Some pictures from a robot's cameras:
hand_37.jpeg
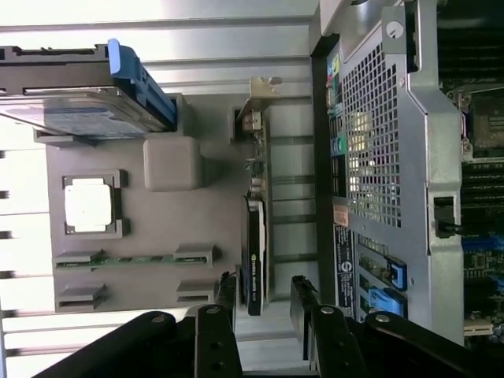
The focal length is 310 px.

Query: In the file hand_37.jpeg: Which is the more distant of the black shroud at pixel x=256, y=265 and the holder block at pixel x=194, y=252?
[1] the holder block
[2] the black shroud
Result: [1]
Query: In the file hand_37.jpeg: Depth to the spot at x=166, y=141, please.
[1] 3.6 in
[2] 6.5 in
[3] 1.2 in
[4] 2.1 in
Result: [2]
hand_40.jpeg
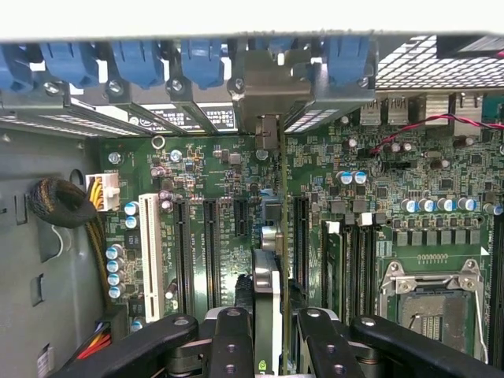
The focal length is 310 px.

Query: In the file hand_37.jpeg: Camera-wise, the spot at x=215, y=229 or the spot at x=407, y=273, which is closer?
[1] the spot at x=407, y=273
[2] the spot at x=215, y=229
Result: [1]
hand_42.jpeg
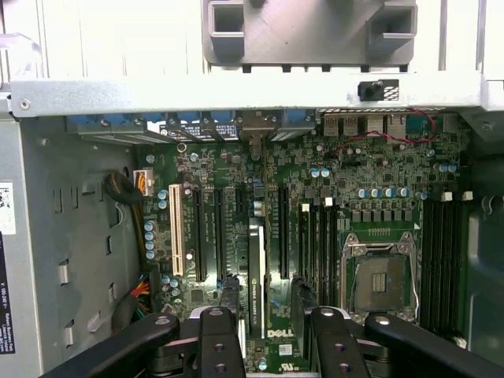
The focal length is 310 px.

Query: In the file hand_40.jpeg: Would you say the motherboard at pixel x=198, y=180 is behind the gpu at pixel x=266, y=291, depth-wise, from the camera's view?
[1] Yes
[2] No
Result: [1]
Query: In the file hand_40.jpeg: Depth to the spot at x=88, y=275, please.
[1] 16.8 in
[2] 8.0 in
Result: [2]
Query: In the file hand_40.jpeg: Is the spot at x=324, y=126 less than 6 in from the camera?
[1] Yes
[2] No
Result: [2]
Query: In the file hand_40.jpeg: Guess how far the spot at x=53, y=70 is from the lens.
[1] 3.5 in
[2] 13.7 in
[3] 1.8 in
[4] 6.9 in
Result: [1]
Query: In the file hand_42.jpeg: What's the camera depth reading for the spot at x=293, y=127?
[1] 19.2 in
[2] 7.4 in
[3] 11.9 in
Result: [2]
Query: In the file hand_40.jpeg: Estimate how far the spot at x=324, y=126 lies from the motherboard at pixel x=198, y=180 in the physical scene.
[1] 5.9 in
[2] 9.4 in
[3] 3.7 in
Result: [3]
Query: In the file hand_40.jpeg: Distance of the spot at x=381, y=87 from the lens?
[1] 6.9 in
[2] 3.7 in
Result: [1]
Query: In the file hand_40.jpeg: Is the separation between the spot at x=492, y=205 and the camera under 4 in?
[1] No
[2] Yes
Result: [1]
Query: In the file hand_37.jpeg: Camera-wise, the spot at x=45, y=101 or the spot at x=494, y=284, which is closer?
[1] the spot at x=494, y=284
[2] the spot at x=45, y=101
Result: [2]
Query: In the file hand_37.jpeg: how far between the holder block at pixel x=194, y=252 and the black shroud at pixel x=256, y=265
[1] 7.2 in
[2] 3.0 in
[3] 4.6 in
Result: [2]
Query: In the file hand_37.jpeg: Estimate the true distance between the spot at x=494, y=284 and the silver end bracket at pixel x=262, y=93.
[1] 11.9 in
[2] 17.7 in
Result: [1]
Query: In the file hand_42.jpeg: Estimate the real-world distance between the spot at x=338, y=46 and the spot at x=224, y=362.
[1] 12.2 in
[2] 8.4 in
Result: [1]
